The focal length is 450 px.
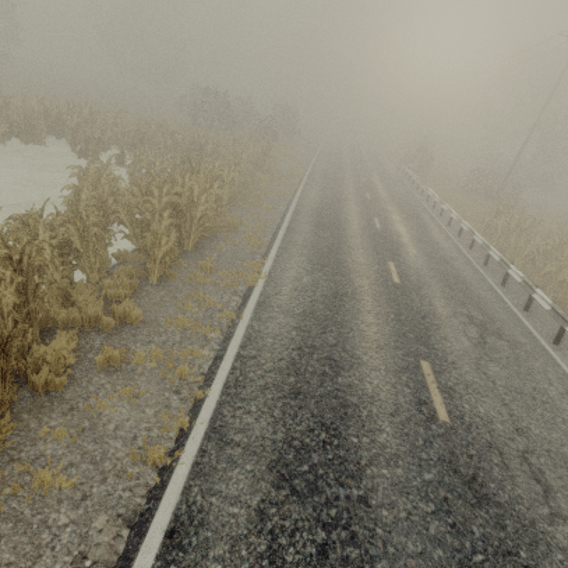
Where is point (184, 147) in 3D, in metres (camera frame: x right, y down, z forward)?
(-5.16, -7.15, 22.26)

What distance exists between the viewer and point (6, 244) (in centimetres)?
645

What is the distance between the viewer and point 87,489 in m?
5.18

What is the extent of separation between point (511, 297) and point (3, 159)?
2019cm

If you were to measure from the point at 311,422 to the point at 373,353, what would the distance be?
8.63ft

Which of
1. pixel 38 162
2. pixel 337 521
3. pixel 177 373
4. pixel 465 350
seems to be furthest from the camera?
pixel 38 162

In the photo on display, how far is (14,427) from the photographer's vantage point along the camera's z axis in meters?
5.56

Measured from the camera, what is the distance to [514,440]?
7602 millimetres

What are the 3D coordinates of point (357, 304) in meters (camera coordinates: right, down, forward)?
(1.74, 0.44, 10.88)

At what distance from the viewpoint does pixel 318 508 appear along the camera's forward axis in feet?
18.0

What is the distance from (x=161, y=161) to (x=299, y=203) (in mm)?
6391

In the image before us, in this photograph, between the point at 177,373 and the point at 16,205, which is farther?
the point at 16,205

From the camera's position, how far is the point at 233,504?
5271 millimetres

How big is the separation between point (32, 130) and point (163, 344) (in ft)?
54.8

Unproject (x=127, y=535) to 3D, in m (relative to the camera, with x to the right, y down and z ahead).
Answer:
(-1.63, 2.56, 4.83)

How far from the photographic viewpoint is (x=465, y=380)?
892cm

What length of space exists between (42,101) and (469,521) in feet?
83.0

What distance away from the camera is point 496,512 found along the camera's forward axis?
610 centimetres

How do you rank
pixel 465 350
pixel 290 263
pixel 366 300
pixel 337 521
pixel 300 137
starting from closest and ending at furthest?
pixel 337 521 < pixel 465 350 < pixel 366 300 < pixel 290 263 < pixel 300 137

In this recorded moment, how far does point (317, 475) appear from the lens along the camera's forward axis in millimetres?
5918

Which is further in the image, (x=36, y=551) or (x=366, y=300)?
(x=366, y=300)
